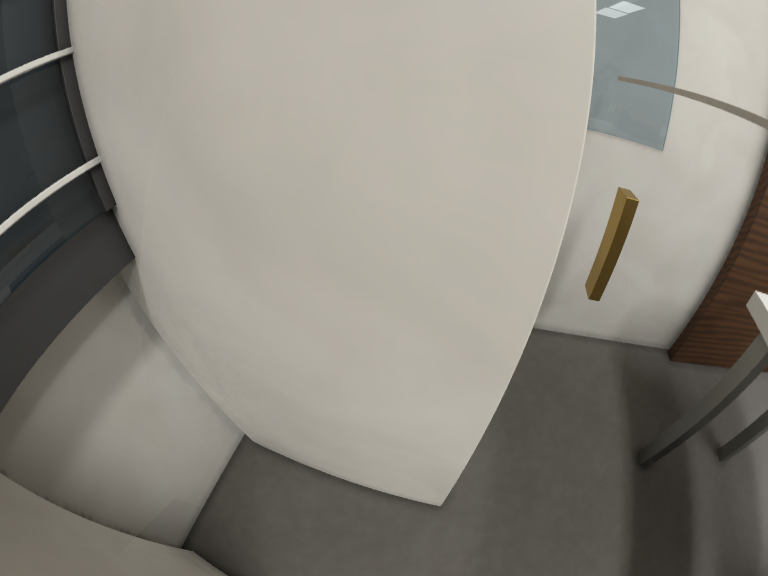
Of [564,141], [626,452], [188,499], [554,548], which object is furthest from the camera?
[626,452]

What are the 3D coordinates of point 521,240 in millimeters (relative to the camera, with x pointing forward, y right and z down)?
(190, 91, -31)

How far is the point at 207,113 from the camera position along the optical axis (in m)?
0.195

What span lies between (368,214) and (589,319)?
1355 mm

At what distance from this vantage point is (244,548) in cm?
67.7

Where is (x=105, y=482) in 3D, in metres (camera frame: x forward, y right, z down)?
(0.434, -0.686, 0.479)

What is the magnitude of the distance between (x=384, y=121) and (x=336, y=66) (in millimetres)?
47

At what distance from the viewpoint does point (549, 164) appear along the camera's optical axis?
152 millimetres

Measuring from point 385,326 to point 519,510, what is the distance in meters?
0.914

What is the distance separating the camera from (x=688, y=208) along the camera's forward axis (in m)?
0.713

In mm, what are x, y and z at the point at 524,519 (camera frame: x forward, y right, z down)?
(716, 441, 727)

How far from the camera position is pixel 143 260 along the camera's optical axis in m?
0.389

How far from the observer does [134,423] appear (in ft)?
1.812

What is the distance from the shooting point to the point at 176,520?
2.112ft

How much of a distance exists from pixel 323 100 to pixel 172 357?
0.795m

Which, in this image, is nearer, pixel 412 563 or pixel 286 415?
pixel 286 415

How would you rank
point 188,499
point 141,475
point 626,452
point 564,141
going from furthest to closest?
point 626,452 → point 188,499 → point 141,475 → point 564,141

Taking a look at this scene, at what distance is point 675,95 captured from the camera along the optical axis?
52.1 centimetres

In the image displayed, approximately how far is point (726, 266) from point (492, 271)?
4.595 feet

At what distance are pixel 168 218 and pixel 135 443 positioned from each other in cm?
66.6

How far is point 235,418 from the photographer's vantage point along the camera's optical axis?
822 millimetres

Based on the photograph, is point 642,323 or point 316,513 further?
point 642,323

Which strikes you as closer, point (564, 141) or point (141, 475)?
point (564, 141)
